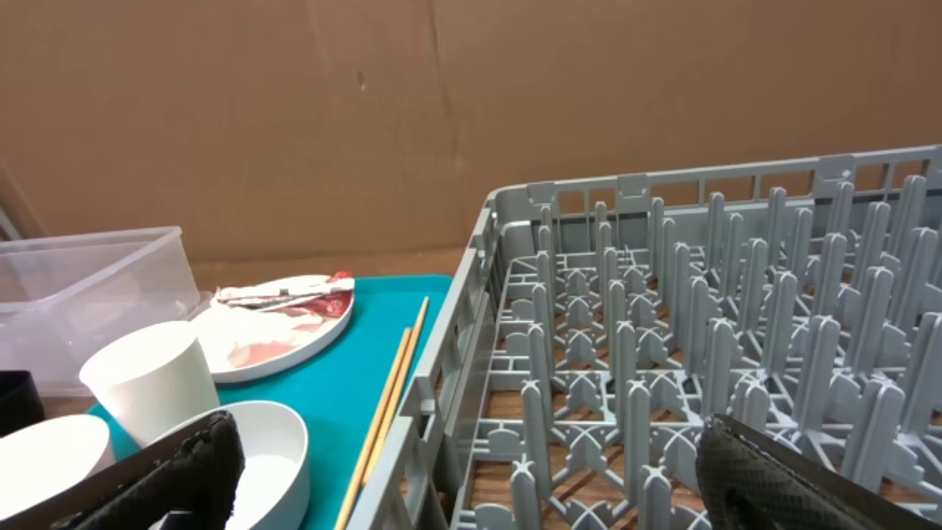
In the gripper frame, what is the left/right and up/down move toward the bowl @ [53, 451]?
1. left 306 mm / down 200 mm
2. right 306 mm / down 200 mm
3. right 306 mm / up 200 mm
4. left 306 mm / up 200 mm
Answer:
1
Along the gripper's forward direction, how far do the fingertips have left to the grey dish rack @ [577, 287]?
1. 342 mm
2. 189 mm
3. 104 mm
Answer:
1
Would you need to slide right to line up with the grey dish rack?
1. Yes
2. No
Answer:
1
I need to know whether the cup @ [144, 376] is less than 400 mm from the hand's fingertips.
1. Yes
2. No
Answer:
1
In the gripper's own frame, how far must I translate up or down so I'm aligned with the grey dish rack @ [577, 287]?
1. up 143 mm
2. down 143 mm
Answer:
2
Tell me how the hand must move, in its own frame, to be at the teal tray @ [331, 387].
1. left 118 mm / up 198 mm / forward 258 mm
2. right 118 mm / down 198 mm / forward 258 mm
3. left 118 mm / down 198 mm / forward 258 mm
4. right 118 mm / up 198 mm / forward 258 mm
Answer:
3
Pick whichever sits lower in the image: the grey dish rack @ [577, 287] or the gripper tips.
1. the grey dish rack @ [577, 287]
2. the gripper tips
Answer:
2
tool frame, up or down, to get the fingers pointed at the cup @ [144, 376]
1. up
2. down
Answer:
2
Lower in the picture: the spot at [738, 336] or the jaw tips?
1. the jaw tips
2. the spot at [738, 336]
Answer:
1
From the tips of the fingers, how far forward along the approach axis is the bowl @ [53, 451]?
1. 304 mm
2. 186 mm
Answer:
2
